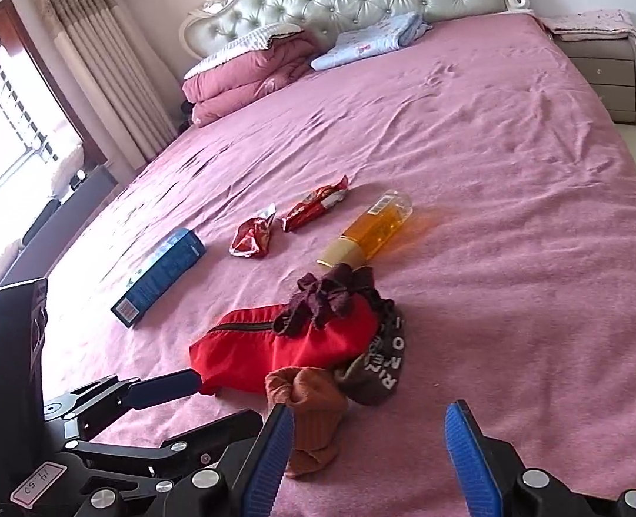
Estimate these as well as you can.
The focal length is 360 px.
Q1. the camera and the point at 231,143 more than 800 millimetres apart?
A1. Yes

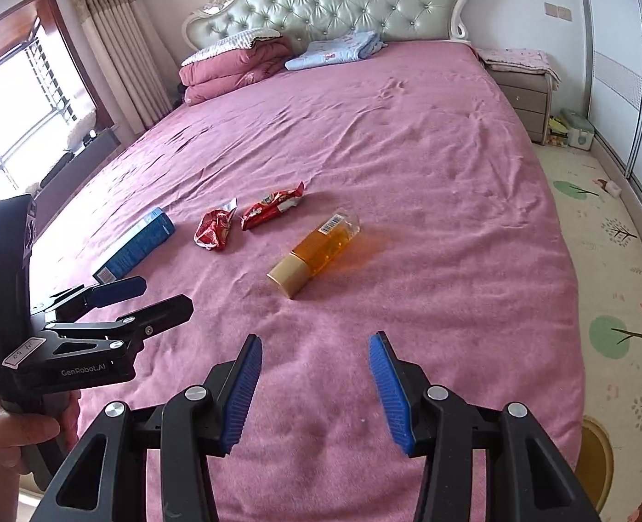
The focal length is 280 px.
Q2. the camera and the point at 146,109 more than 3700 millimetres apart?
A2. No

